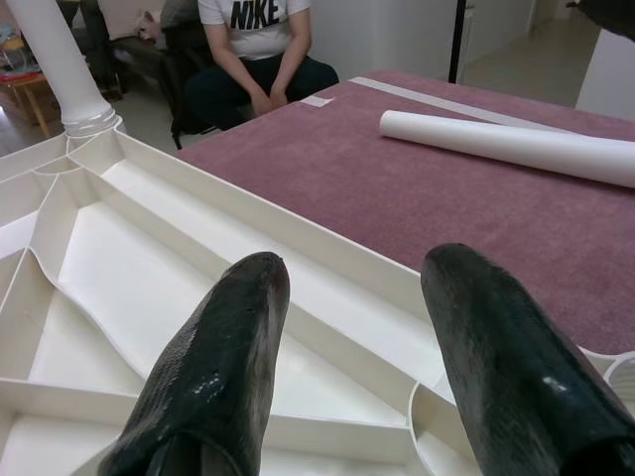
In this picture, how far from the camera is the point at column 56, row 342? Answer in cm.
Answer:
23 cm
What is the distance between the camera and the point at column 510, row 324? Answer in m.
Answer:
0.06 m
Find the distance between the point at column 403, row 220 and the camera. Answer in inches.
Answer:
12 in
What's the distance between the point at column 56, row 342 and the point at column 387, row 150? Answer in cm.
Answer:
32 cm
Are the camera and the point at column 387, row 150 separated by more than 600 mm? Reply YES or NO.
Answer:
NO
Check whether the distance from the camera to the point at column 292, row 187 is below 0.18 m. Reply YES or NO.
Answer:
NO
